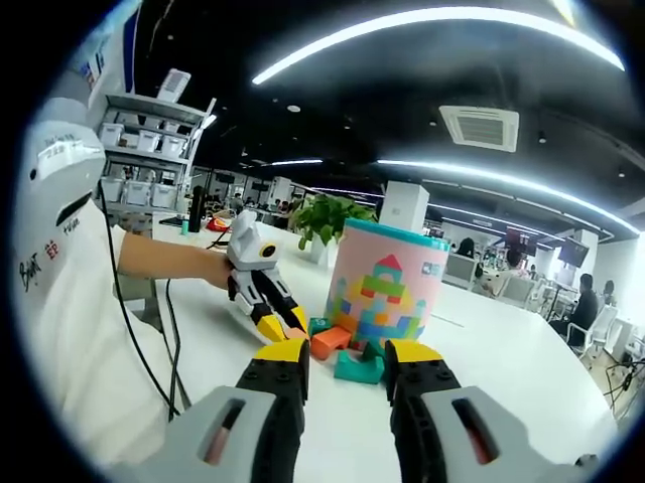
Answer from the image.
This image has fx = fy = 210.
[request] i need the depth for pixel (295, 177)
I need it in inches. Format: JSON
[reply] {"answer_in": 243.8}
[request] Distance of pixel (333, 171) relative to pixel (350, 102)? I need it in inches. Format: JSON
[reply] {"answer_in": 125.1}
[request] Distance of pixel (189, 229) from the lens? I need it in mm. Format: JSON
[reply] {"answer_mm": 843}
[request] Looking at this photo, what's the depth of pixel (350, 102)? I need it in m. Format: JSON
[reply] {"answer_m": 2.587}
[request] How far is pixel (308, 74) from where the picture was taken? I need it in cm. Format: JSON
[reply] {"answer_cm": 208.7}
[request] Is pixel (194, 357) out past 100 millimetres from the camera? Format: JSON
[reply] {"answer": true}
